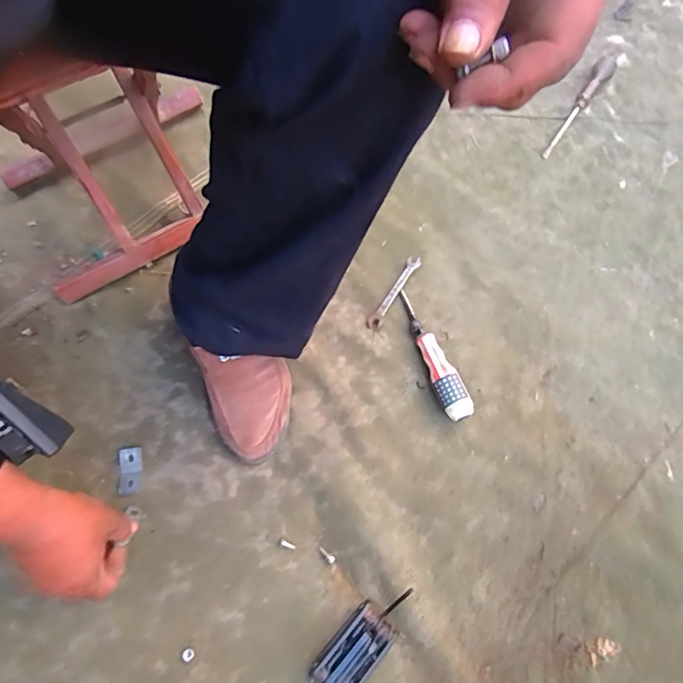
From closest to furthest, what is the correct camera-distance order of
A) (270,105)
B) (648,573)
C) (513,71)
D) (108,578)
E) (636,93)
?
(513,71) → (270,105) → (108,578) → (648,573) → (636,93)

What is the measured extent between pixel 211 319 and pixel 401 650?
388 millimetres

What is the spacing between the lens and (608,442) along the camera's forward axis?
1.860ft

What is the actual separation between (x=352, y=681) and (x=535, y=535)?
24.2cm

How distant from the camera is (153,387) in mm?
598

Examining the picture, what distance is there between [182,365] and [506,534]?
43.1 centimetres

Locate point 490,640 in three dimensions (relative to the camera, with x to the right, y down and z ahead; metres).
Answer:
(0.153, 0.305, 0.493)

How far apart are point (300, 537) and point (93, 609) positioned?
22.5 cm

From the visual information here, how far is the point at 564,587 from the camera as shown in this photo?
508 millimetres

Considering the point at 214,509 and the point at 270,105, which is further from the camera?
the point at 214,509

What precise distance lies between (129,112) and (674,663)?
98.4cm

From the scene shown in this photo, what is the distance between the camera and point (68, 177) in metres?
0.712

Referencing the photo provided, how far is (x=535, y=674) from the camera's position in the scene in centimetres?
47.7

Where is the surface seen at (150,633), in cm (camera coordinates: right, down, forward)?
(-20.0, 30.6, 50.5)

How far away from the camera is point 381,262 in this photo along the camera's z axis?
0.667 meters

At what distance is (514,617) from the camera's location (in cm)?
50.1

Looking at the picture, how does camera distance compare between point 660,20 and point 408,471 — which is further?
point 660,20

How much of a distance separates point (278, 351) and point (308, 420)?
3.86 inches

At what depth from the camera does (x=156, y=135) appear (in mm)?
616

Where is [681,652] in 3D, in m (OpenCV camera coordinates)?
(0.339, 0.310, 0.481)

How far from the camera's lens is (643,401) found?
58.4 centimetres

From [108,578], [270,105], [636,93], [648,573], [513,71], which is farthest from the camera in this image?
[636,93]

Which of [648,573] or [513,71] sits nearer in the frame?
[513,71]
